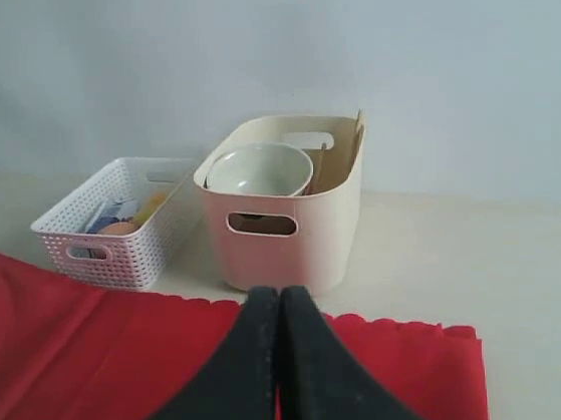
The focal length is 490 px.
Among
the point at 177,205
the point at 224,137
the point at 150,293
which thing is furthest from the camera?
the point at 224,137

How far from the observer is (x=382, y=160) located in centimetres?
75.5

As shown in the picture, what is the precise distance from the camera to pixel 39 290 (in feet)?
2.059

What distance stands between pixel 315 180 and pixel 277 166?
131mm

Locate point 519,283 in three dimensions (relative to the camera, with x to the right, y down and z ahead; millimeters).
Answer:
(271, 83, 574)

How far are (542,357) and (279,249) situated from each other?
0.894ft

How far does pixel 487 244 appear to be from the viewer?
64.3cm

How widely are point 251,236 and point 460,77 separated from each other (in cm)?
35.8

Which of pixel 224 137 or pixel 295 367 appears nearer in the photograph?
pixel 295 367

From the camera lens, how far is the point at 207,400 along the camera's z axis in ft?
0.236

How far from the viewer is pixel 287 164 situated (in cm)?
62.4

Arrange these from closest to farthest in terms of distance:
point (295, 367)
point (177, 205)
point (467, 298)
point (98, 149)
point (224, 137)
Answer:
point (295, 367) → point (467, 298) → point (177, 205) → point (224, 137) → point (98, 149)

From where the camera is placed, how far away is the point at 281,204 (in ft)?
1.652

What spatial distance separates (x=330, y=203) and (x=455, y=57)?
0.292 meters

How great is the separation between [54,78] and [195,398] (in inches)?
35.55

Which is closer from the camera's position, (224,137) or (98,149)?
(224,137)

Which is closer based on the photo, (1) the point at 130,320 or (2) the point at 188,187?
(1) the point at 130,320

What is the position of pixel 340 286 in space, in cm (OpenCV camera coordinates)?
(7.1, 9.0, 59.4)

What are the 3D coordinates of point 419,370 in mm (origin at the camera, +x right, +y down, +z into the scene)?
(129, 148, 469)

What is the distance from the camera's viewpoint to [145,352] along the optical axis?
0.523 meters

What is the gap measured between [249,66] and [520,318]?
487 mm

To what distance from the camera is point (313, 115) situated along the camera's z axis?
0.706 metres

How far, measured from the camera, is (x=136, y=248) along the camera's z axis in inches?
23.03
